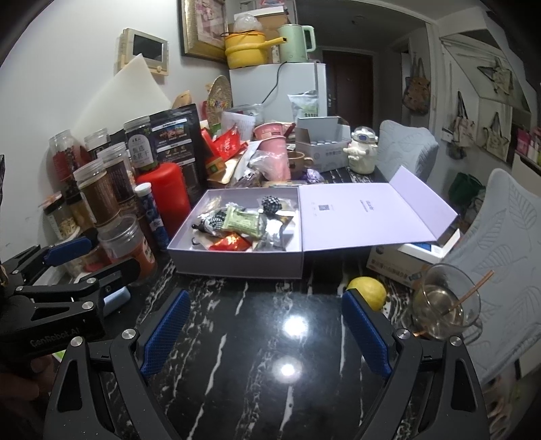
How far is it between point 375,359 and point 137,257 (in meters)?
0.359

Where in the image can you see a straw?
[474, 288]

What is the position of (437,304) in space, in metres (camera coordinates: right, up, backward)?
(0.200, -0.086, -0.171)

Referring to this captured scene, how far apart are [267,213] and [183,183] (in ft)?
0.646

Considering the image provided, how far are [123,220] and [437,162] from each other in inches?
87.54

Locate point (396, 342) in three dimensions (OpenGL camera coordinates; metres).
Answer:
(0.056, -0.048, -0.067)

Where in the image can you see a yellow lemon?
[367,291]

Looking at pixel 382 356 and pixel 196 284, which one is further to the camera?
pixel 196 284

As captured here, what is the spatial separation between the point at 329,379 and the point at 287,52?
125.1cm

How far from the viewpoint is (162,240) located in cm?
39.4

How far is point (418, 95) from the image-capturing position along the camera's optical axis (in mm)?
1333

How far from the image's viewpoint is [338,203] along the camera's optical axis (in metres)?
0.377

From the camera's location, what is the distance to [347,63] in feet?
8.478

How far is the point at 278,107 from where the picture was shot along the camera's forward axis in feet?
3.157

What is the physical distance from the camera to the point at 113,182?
0.290 m

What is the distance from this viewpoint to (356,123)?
323.2 centimetres

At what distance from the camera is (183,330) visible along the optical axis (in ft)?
0.850

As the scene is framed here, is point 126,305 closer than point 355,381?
No

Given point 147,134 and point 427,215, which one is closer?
point 427,215
